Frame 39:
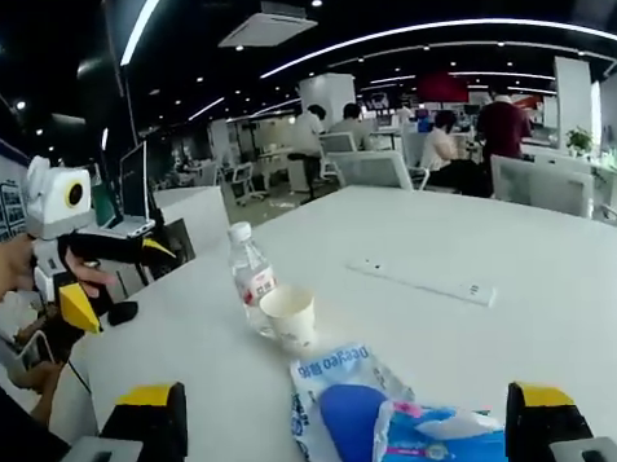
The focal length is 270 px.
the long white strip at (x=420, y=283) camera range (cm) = 45.8
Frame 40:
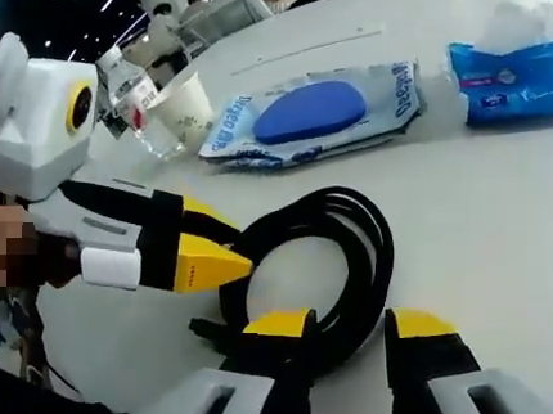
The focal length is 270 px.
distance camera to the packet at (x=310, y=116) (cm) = 23.0
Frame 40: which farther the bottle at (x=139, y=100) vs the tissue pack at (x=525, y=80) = bottle
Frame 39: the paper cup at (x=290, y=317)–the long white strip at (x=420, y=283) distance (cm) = 26.4
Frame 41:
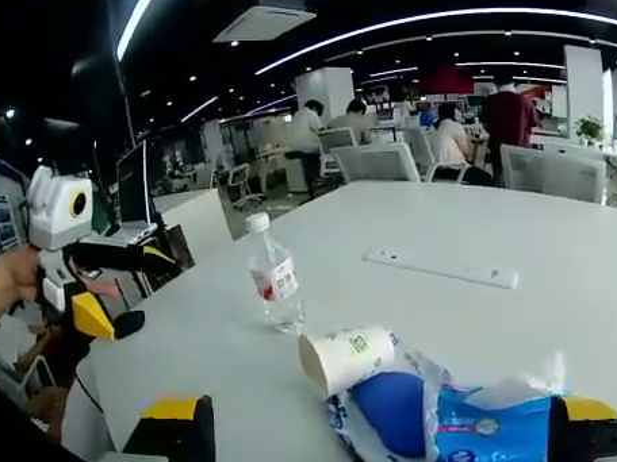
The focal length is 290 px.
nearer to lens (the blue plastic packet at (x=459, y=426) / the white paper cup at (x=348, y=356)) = blue plastic packet
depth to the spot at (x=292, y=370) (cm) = 34.0
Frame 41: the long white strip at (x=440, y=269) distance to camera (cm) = 46.8
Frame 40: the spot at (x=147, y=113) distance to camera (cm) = 30.9
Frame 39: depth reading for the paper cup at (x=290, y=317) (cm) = 32.3
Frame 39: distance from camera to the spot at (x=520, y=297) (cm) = 35.4
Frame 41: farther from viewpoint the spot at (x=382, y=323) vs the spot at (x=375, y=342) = spot at (x=382, y=323)
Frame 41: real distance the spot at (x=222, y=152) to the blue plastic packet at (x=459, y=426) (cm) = 606.1
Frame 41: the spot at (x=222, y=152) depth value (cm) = 562.0
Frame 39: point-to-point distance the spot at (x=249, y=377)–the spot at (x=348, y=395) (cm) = 15.0
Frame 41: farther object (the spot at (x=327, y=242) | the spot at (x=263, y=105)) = spot at (x=263, y=105)
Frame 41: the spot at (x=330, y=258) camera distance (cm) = 60.8
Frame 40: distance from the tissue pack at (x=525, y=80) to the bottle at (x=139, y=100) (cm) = 40.8
